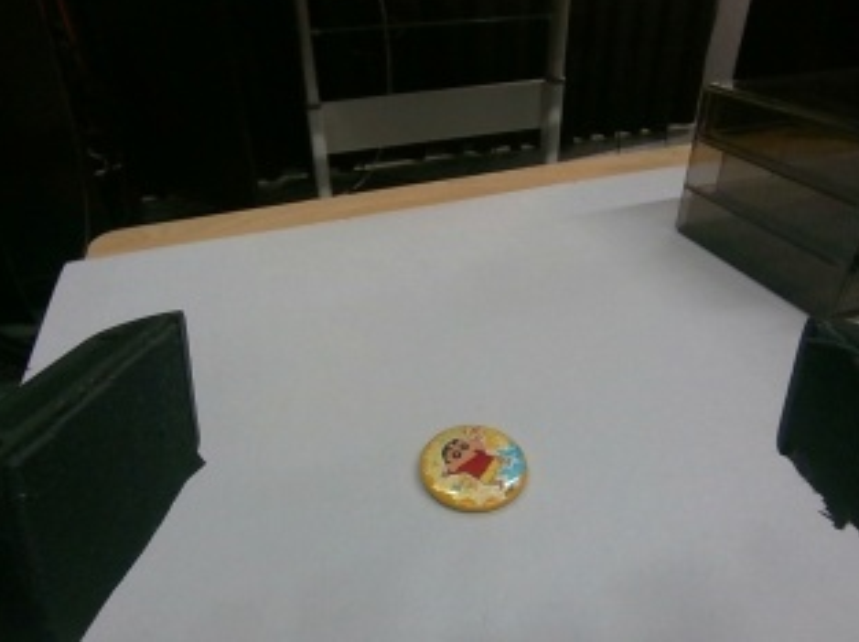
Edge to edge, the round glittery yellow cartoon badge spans 0.04 m.
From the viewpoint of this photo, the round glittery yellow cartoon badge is 0.24 m away.
